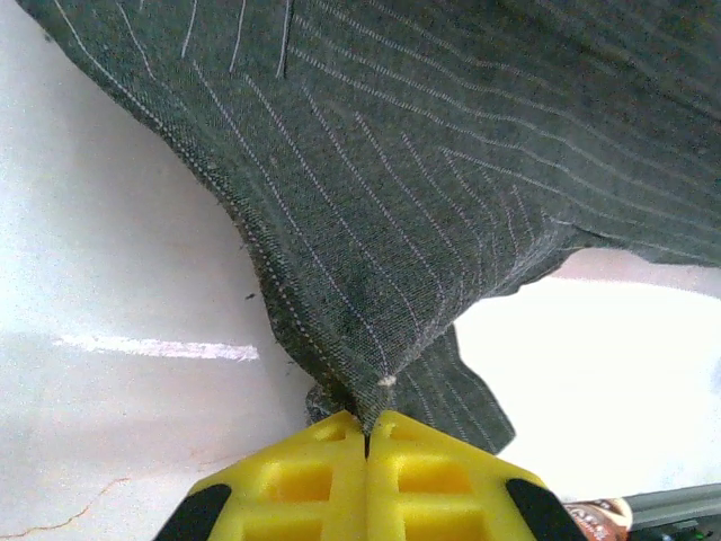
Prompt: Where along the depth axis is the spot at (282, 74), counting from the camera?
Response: Approximately 5.8 inches.

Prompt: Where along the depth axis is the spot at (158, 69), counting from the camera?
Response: Approximately 4.9 inches.

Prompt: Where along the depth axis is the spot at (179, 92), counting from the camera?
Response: Approximately 5.0 inches.

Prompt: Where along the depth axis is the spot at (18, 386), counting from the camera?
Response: Approximately 5.7 inches.

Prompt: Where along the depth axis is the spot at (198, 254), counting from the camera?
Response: Approximately 6.2 inches.

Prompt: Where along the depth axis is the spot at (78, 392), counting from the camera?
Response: Approximately 6.0 inches.

